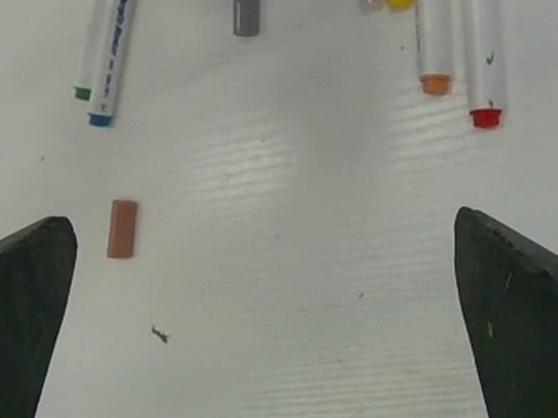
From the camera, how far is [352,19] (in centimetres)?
29.1

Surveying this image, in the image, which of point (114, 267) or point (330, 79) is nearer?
point (330, 79)

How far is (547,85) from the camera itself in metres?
0.255

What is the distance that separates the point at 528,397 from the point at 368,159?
0.192 meters

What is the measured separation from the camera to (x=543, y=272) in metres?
0.105

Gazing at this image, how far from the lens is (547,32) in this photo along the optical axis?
253mm

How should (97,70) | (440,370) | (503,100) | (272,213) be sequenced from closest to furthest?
(503,100) < (440,370) < (272,213) < (97,70)

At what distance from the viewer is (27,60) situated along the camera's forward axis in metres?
0.388

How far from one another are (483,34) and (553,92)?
0.117 ft

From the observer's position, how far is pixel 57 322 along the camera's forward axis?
0.143 meters

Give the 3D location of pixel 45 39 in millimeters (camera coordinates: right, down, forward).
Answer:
(-137, -100, 379)

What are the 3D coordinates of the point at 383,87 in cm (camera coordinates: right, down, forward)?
(4.6, -5.4, 28.6)

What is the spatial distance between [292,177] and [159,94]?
9.0 centimetres

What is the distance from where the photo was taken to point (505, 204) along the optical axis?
0.870 ft

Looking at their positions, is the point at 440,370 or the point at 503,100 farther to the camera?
the point at 440,370

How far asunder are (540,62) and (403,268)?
10.2cm

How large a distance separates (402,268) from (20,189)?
0.777 feet

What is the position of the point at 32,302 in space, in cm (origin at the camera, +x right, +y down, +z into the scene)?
(-4.7, 1.8, 12.8)

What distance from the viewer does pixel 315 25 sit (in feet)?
0.983

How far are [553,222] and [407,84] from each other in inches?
3.24

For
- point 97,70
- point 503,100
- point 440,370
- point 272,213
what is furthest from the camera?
point 97,70

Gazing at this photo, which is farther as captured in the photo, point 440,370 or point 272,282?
point 272,282

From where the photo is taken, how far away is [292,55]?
12.05 inches
